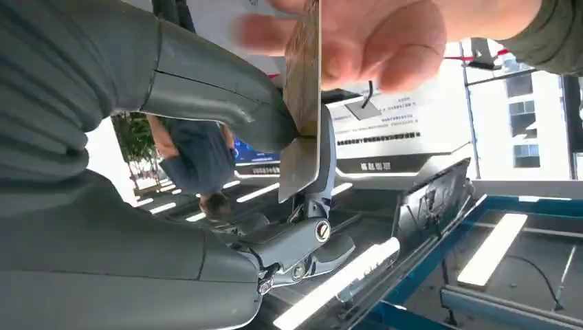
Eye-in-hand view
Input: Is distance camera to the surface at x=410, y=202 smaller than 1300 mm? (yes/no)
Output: No
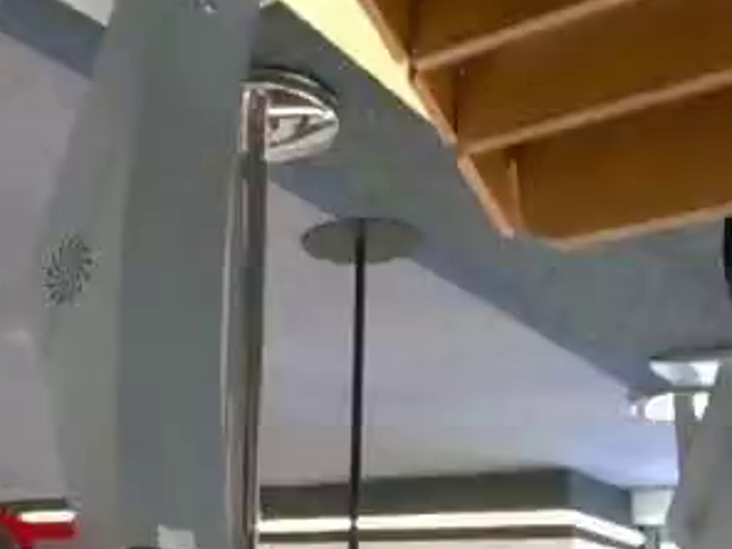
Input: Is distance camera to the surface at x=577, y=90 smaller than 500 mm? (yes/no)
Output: Yes
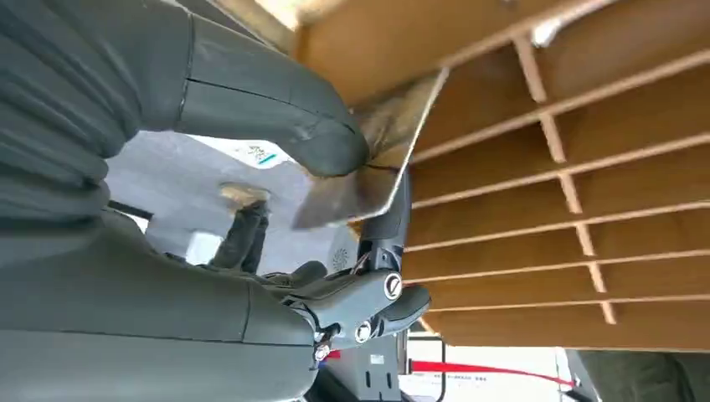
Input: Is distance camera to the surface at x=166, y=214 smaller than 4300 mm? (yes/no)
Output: Yes
